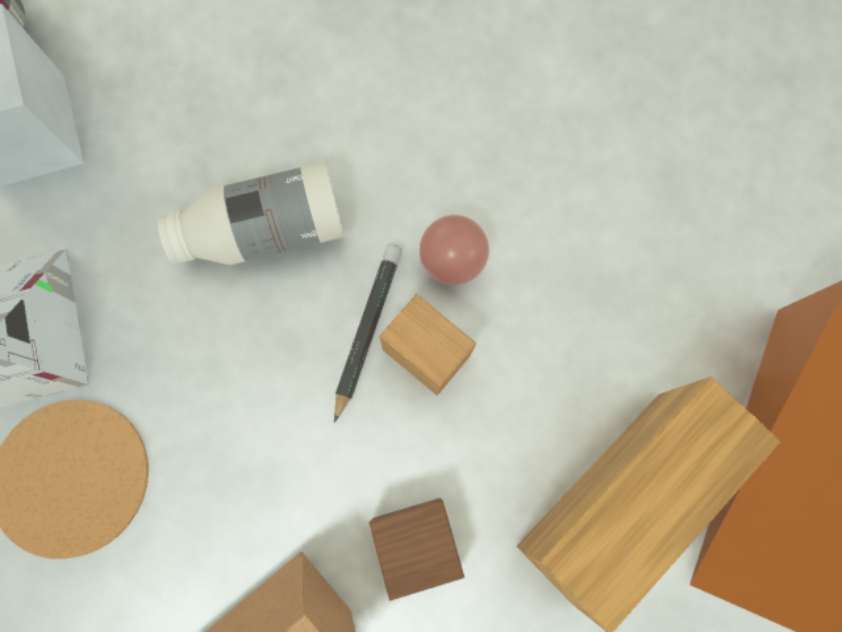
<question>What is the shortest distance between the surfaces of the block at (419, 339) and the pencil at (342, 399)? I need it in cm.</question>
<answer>0.8</answer>
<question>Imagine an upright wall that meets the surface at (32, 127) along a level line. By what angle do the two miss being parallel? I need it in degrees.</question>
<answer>0</answer>
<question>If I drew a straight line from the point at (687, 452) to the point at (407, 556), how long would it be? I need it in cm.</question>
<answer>15.2</answer>
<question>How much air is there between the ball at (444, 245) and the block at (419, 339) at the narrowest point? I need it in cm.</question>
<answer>2.0</answer>
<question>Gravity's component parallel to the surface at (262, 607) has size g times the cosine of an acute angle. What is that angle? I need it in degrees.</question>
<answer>16</answer>
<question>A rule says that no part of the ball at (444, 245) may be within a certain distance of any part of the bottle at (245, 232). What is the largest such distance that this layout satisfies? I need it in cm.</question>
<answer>4.7</answer>
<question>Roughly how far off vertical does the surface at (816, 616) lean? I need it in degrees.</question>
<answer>67</answer>
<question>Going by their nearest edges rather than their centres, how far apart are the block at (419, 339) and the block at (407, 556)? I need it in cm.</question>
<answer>6.0</answer>
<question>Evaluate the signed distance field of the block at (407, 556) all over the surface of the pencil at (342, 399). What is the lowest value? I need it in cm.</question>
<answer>6.0</answer>
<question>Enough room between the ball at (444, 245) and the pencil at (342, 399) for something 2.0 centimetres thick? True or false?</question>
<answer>false</answer>
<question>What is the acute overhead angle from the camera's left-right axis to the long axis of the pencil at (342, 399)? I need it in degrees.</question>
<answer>72</answer>
